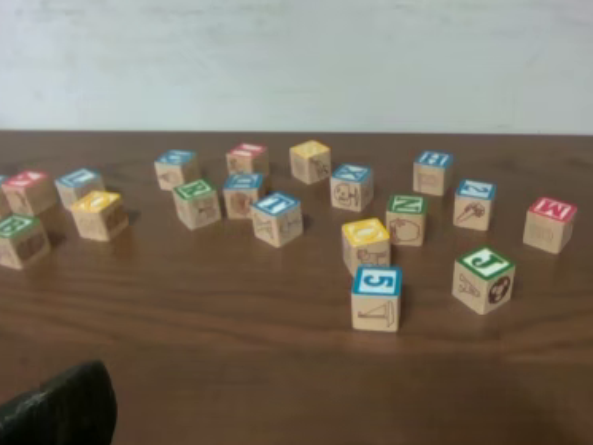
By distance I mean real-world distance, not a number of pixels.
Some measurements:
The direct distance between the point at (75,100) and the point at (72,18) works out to 10.0 cm.
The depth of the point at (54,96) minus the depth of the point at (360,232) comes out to 29.1 cm.
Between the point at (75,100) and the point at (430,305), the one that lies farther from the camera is the point at (75,100).
